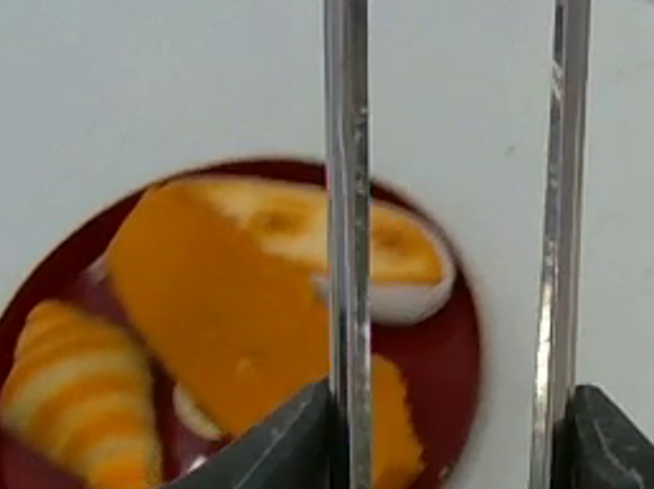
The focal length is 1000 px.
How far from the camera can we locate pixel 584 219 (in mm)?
610

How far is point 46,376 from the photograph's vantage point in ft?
1.877

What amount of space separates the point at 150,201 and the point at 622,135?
300mm

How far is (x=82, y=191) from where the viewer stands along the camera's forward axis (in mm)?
717

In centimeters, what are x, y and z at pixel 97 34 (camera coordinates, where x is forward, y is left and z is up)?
(80.7, 17.1, 16.0)

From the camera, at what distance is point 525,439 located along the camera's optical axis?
0.538 metres

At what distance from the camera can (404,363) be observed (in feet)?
1.874

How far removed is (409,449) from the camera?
50.7cm

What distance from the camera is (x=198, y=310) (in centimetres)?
55.9

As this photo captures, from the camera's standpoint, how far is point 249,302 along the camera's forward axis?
550mm

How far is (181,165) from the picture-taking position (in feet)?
2.332

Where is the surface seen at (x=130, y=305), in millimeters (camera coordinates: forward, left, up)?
(574, 106, -34)

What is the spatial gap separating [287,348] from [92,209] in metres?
0.232

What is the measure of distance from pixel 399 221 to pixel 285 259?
0.072 meters

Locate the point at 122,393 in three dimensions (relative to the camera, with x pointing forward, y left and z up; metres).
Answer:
(0.569, 0.110, -0.083)
